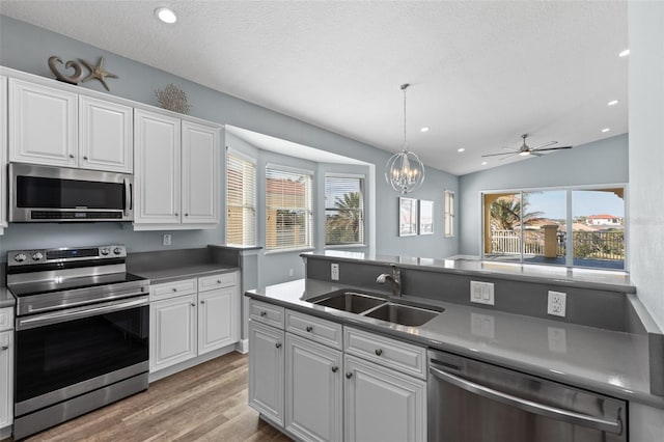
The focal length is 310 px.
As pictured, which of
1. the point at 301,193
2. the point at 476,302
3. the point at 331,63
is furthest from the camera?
the point at 301,193

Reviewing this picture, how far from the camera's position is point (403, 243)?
738 centimetres

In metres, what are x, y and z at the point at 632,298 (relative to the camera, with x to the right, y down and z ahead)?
(1.24, 0.32, 1.29)

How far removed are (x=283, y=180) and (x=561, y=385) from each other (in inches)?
189

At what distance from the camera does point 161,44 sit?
2.69m

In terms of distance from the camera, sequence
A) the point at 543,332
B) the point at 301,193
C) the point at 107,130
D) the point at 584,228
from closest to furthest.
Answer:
1. the point at 543,332
2. the point at 107,130
3. the point at 301,193
4. the point at 584,228

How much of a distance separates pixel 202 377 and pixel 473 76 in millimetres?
4134

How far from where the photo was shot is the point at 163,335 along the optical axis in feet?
8.87

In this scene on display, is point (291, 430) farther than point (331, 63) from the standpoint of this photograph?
No

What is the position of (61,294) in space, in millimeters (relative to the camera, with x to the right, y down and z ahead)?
(-1808, 489, 2105)

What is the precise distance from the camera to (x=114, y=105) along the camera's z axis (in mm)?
2557

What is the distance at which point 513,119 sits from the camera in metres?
5.28

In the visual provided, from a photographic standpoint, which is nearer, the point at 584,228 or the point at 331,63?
the point at 331,63

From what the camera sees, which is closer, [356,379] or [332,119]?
[356,379]

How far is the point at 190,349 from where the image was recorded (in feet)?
9.50

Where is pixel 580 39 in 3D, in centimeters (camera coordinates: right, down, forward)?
(233, -170, 295)

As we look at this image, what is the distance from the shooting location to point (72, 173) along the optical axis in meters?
2.35

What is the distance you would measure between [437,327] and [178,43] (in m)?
2.94

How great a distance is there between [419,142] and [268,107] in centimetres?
330

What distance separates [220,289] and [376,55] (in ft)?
8.85

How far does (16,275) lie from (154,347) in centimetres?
109

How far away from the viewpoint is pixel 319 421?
1711 millimetres

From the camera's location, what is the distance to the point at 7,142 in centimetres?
208
